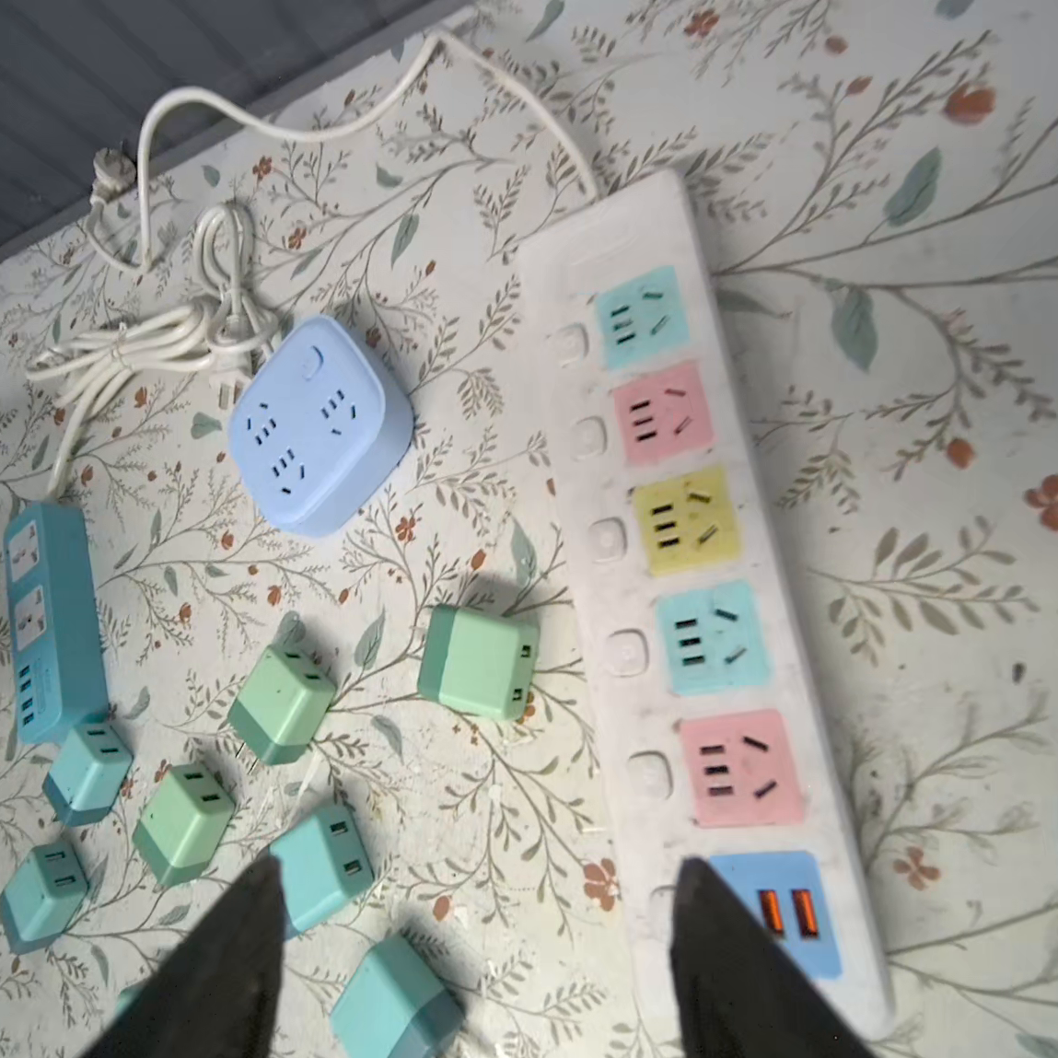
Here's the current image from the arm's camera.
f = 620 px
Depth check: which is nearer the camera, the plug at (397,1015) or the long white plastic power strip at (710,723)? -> It looks like the long white plastic power strip is nearer.
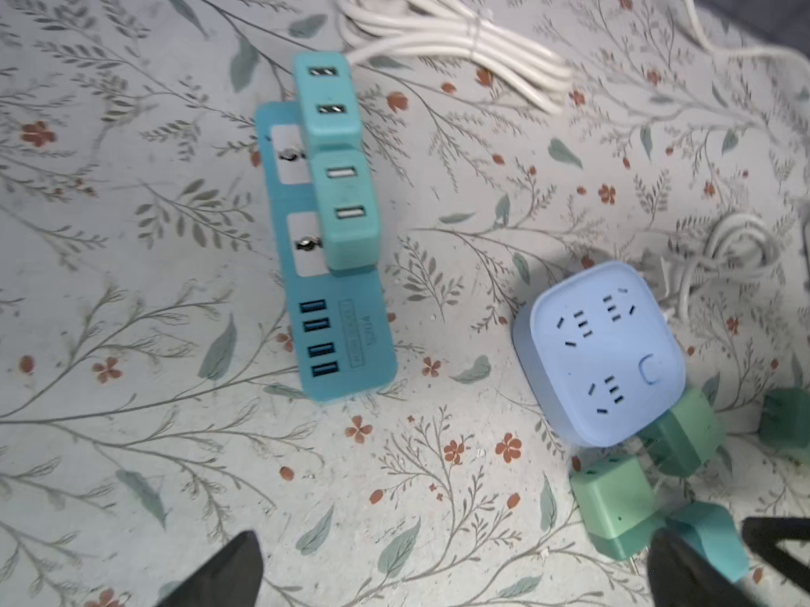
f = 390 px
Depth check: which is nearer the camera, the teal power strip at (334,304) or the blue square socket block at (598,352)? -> It looks like the teal power strip is nearer.
